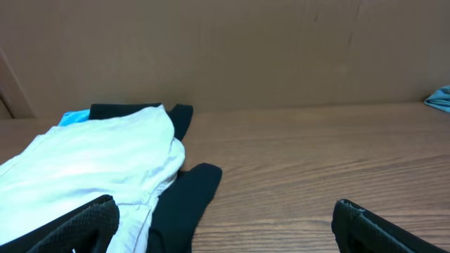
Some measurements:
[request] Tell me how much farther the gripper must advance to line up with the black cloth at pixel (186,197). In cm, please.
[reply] Something like 16.1 cm.
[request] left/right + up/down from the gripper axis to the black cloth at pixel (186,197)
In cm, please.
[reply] The sideways and vertical offset from the gripper's axis to the black cloth at pixel (186,197) is 5.2 cm to the left and 14.7 cm down.
